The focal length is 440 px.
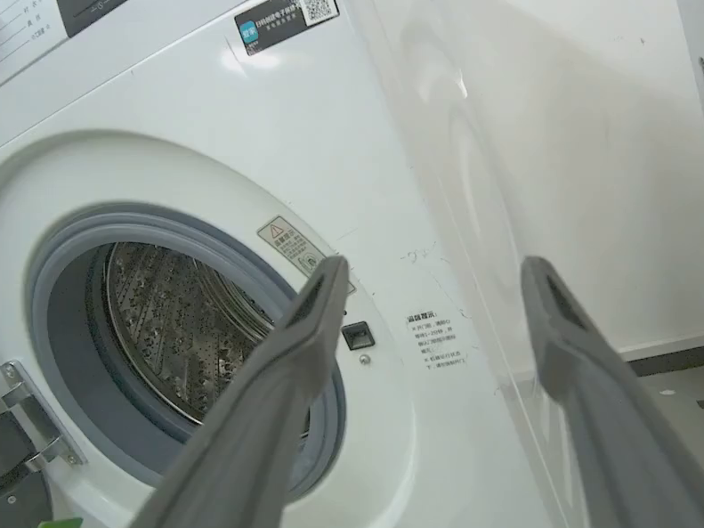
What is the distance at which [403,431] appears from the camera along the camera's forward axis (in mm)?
380

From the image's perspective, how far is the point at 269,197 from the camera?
1.104ft

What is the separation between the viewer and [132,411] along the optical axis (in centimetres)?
57.2

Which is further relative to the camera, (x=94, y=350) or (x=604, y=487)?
(x=94, y=350)

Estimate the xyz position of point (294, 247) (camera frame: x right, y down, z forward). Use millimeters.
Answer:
(-43, -14, 348)

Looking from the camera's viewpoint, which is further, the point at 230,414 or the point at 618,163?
the point at 618,163

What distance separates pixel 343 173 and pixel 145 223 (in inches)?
7.54

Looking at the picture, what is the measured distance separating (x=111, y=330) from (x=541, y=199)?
2.196 ft

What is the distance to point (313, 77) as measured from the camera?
27.3 cm

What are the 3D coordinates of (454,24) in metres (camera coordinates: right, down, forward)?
(0.166, -0.395, 0.683)

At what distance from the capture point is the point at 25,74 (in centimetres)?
35.9

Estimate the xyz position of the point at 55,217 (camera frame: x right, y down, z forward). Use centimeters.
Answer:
(-25.7, -4.2, 42.4)

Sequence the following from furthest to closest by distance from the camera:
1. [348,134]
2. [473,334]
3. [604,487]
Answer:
[473,334] → [348,134] → [604,487]

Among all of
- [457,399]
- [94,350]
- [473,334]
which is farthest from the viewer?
[94,350]

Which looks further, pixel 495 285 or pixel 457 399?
pixel 495 285

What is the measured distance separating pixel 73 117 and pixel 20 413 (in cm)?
37.0

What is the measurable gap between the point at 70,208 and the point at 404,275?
30.2 cm

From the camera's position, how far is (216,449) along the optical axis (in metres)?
0.07

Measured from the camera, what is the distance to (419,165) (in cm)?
28.2

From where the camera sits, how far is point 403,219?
11.30 inches

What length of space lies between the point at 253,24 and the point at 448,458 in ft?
1.13

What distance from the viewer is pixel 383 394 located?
374mm

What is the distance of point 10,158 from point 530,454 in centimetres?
49.3
